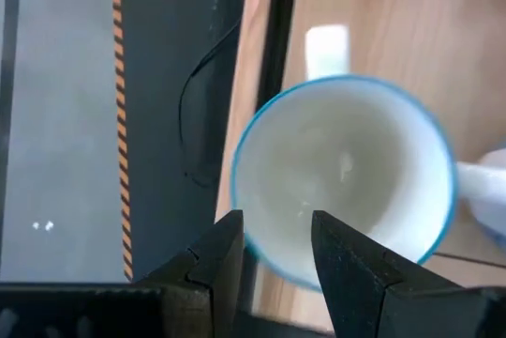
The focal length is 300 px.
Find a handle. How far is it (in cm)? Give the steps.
Location: (328, 45)
Endpoints: (304, 53), (348, 50)
Size in the image = √((348 − 304)² + (53 − 50)²) = 44 px
Actual size ≈ 1.8 cm
Distance from the camera = focal length × actual size / size in the image = 300 × 1.8 / 44 = 12.3 cm
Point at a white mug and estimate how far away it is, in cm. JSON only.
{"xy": [305, 158], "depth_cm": 13.0}
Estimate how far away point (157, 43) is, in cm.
112.9
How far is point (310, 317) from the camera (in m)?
0.272
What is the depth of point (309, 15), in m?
0.214
